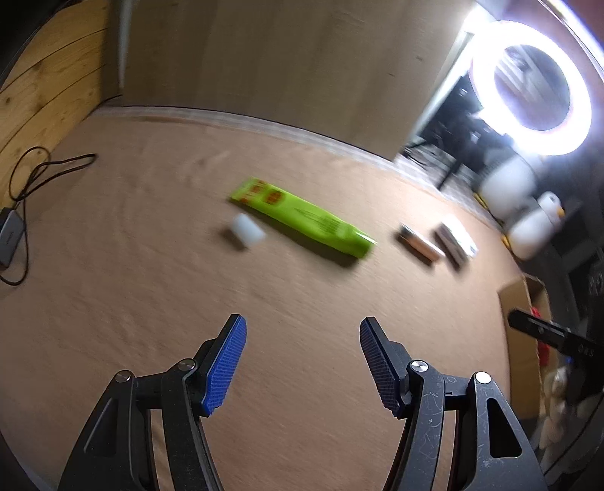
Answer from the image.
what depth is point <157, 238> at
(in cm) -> Roughly 18.9 centimeters from the viewpoint.
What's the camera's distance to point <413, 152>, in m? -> It's about 0.448 meters away.
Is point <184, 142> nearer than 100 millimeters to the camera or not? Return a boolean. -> false
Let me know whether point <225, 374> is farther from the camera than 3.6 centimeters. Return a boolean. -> true
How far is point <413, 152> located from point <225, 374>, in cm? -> Best guess: 54.3 centimeters.
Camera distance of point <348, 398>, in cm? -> The camera is 17.1 centimeters from point <348, 398>.
